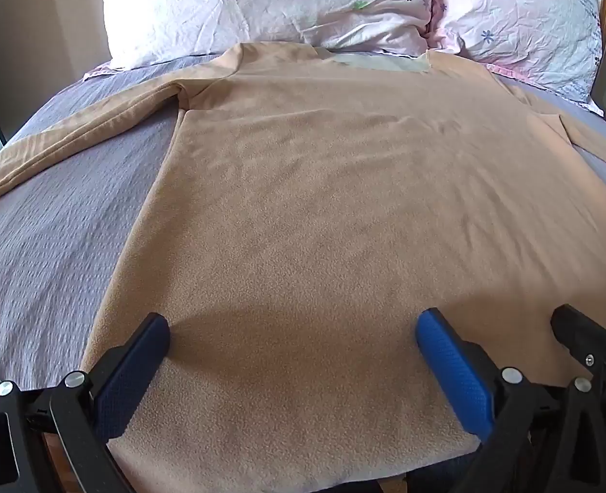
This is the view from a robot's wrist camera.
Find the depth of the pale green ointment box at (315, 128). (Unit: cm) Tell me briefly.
This image doesn't seem to have a pale green ointment box in it.
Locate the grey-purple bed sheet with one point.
(43, 224)
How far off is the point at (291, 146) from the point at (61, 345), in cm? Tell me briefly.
As the crow flies, the point at (61, 345) to the point at (291, 146) is 18.6 centimetres.
